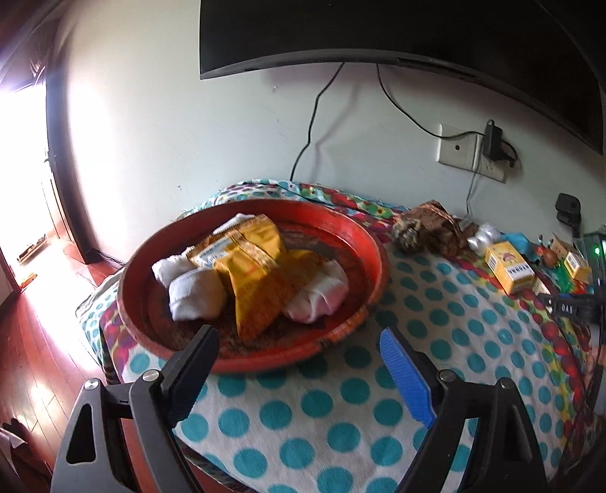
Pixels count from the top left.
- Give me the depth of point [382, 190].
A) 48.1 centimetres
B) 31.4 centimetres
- A
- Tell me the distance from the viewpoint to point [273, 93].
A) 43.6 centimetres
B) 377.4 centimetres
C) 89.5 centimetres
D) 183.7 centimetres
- A
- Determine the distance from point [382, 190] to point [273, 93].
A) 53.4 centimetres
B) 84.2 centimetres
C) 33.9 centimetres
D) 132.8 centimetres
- C
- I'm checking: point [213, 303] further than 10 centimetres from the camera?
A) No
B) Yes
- B
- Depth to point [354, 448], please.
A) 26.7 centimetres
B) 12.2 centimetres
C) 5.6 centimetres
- B
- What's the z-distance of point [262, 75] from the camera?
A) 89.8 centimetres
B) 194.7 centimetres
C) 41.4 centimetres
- C
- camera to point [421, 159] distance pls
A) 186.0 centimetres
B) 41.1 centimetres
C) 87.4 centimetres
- B
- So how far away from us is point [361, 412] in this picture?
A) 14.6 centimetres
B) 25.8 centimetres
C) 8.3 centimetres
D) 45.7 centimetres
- A
